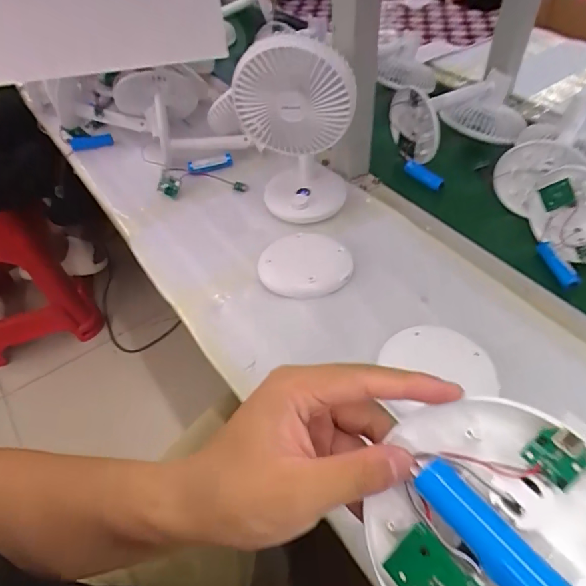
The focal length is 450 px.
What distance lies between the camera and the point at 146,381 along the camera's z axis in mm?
1477

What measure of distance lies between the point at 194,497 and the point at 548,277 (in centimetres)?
50.8

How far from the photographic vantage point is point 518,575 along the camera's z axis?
171mm

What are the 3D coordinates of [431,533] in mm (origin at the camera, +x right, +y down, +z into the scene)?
(59, 102, 190)

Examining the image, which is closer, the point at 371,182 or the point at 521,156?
the point at 521,156

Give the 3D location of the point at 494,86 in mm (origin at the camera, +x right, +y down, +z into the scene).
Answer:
(281, -288, 627)

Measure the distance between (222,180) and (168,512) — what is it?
0.526 meters

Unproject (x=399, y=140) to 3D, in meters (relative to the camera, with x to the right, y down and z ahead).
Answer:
(0.157, -0.225, 0.665)

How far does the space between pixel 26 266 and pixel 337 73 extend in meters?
1.195

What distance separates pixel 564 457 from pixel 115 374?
149.0 cm

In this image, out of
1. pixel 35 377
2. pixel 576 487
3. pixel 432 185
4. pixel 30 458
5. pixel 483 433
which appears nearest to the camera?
pixel 576 487

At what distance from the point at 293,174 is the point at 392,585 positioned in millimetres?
515

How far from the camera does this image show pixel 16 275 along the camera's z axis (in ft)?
5.629

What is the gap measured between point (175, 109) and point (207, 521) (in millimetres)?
747

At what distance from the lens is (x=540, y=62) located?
758 mm

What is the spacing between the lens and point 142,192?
2.186ft

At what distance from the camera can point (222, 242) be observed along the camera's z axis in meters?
0.588

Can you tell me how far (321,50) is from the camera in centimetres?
43.8

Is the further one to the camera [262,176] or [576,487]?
[262,176]

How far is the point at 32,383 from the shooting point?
1.461m

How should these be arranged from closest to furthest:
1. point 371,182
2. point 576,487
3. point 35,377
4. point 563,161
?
point 576,487, point 563,161, point 371,182, point 35,377

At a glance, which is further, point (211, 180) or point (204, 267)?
point (211, 180)

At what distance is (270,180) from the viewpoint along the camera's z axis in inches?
24.96
